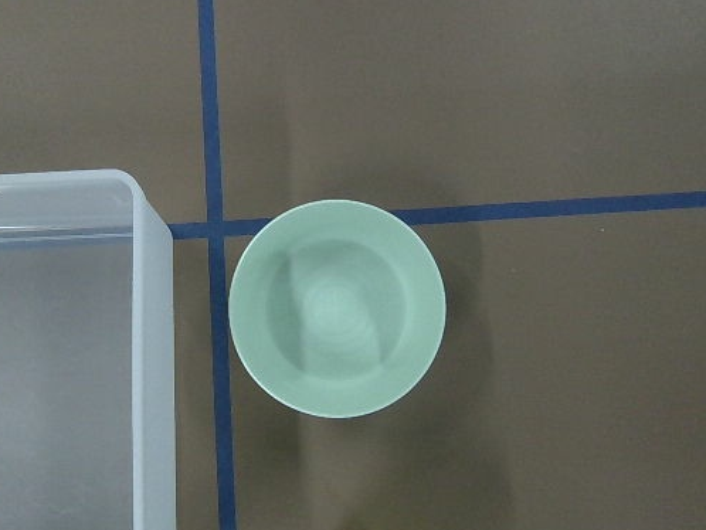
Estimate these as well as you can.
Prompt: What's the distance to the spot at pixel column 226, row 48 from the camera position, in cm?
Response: About 41.8 centimeters.

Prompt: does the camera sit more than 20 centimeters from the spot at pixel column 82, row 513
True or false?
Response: True.

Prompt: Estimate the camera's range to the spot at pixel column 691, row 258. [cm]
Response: It's roughly 42.0 centimeters from the lens.

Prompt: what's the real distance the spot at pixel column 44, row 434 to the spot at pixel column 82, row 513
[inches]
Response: Just about 2.1 inches.

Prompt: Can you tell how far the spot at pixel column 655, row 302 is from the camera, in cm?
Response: Its depth is about 41.6 centimeters.

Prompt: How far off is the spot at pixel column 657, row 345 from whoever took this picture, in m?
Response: About 0.414 meters.

